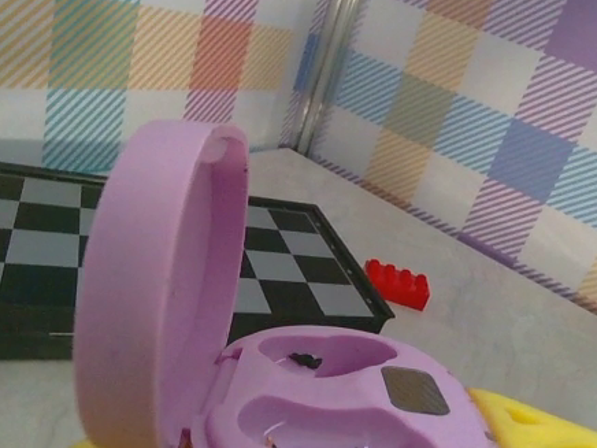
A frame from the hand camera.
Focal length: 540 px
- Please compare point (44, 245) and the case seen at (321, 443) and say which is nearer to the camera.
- the case seen at (321, 443)
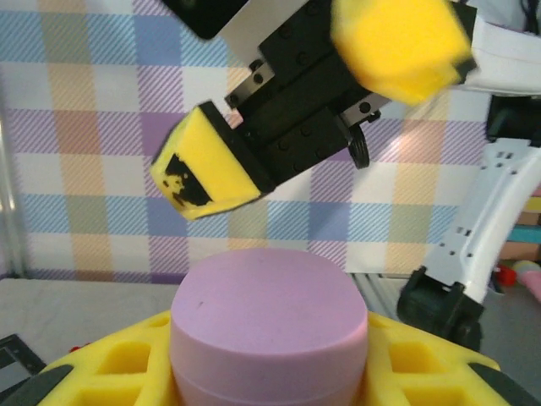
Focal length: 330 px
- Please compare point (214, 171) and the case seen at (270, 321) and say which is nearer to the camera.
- the case seen at (270, 321)
